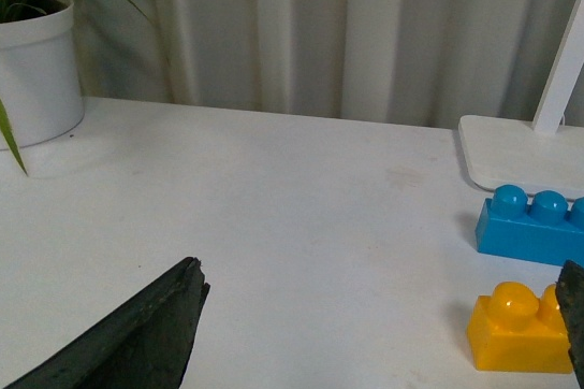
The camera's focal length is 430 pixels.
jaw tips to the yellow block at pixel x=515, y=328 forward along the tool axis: 108 mm
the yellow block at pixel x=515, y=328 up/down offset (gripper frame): down 136 mm
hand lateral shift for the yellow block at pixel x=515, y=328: right 101 mm
